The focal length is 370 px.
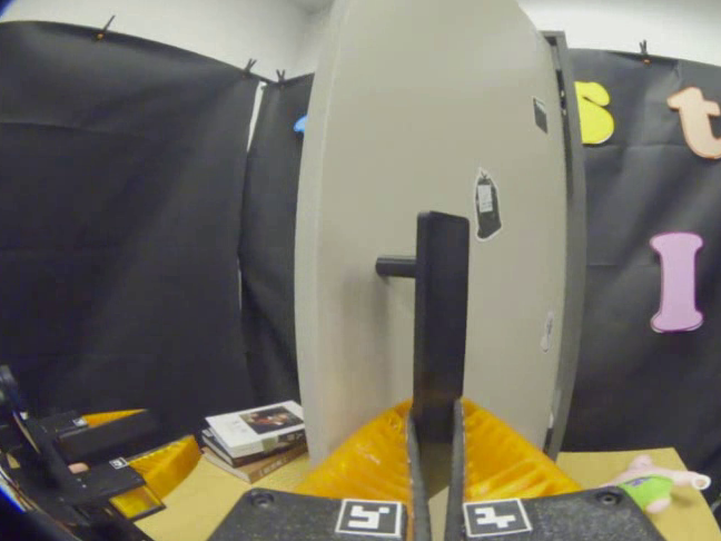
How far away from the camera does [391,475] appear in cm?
8.6

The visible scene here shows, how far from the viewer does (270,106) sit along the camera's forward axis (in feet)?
3.207

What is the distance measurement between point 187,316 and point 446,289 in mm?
912

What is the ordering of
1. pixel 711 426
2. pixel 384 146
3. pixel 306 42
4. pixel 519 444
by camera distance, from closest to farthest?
pixel 519 444 → pixel 384 146 → pixel 711 426 → pixel 306 42

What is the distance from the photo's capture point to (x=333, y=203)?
4.83 inches

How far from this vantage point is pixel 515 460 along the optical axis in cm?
8.3

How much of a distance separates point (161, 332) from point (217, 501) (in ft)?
1.883

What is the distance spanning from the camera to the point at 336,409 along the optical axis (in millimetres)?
123

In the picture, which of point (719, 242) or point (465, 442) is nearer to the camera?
point (465, 442)

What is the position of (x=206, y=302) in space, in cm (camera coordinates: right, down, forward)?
(-42.6, 9.7, 91.3)

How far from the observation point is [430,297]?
0.118 metres

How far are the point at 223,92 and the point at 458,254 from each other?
1.095m

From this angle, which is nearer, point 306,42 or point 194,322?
point 194,322

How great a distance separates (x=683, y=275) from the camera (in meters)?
0.620

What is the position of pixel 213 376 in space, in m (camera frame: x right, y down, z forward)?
(-0.420, 0.327, 0.895)

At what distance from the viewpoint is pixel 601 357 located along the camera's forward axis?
745 mm

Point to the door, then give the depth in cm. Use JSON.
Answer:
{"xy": [431, 189], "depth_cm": 15.6}

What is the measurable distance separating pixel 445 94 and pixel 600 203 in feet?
2.789
